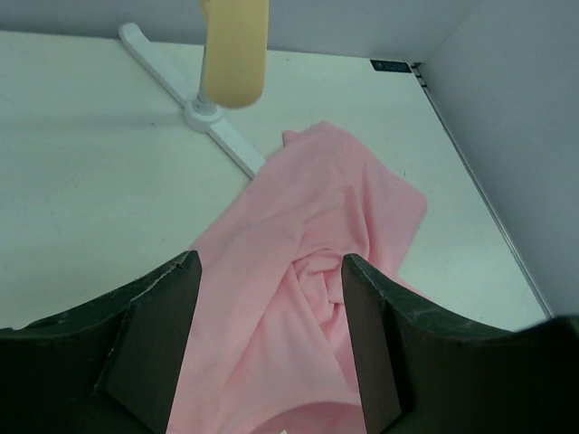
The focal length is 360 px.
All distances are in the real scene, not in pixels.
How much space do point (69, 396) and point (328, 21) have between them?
0.734 meters

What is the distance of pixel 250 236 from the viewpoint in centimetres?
49.3

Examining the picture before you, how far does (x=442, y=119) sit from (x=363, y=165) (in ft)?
0.993

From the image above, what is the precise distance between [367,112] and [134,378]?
27.02 inches

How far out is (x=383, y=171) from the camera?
638mm

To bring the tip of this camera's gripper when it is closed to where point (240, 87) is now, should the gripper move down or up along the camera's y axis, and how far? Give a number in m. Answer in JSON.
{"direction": "up", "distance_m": 0.075}

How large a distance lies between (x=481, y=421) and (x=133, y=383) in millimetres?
76

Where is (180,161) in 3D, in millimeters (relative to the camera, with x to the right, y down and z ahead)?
(-146, -84, 508)

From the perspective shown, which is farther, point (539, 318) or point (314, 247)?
point (539, 318)

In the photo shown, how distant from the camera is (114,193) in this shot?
455mm

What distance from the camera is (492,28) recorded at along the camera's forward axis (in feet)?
2.328

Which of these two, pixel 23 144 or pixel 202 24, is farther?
pixel 202 24

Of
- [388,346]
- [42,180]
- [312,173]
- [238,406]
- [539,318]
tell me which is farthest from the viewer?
[539,318]

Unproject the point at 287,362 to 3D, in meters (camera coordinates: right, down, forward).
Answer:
(0.006, 0.176, 0.440)

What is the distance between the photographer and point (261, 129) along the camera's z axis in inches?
22.89

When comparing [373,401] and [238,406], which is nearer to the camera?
[373,401]

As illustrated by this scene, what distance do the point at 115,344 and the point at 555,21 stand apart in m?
0.836

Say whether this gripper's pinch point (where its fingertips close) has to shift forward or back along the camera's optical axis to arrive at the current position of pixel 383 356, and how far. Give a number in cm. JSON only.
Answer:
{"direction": "back", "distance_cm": 6.0}

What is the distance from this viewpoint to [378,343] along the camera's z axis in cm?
9.3

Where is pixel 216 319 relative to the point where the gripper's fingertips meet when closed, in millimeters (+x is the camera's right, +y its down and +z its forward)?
(-75, 105, 284)

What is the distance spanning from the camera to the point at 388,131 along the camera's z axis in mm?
692

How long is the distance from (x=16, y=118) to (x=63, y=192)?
0.121 metres

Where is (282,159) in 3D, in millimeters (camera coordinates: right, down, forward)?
(0, -92, 539)

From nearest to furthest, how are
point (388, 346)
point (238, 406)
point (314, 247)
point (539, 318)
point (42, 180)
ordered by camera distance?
point (388, 346)
point (238, 406)
point (42, 180)
point (314, 247)
point (539, 318)

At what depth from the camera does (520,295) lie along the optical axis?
0.630m

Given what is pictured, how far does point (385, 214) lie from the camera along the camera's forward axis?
1.957 feet

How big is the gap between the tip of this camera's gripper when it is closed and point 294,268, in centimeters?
35.5
